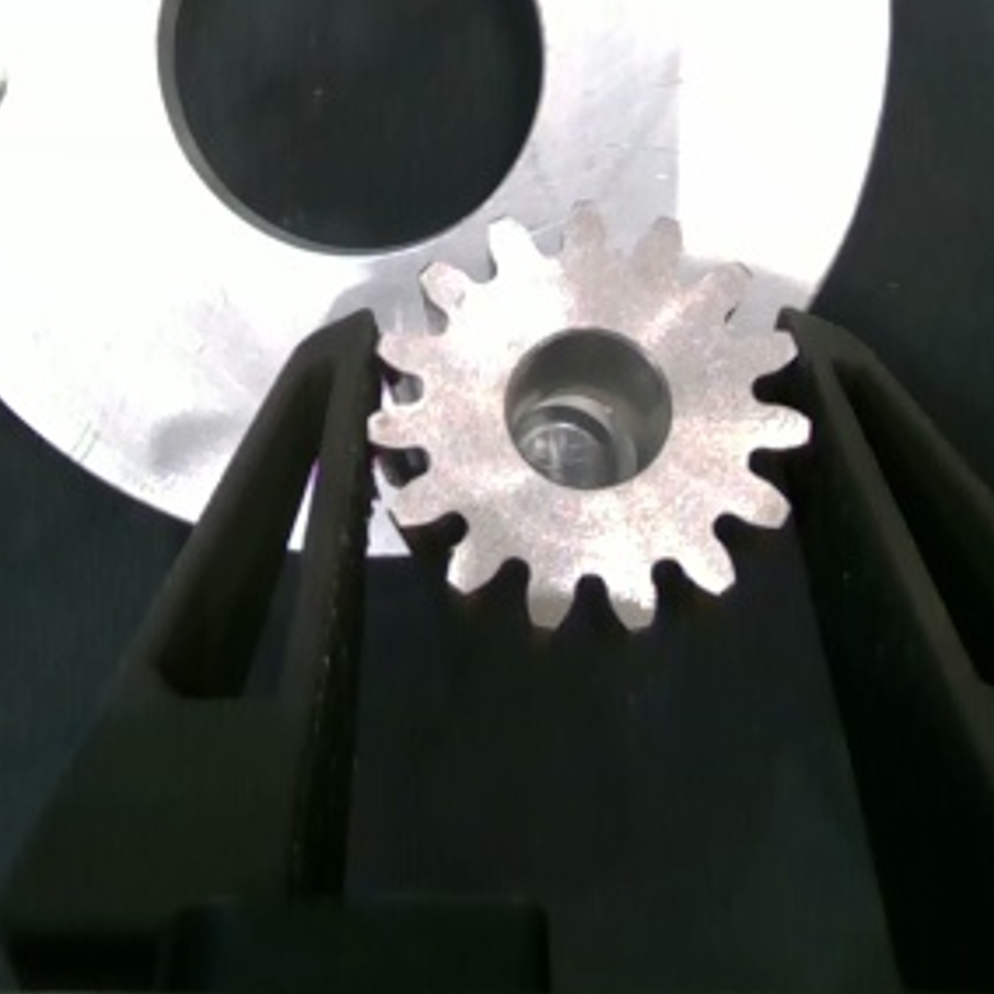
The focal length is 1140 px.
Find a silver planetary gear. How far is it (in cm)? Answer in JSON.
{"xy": [586, 421], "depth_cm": 11.7}
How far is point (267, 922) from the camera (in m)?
0.06
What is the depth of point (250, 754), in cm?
7.2
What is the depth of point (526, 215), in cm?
15.1
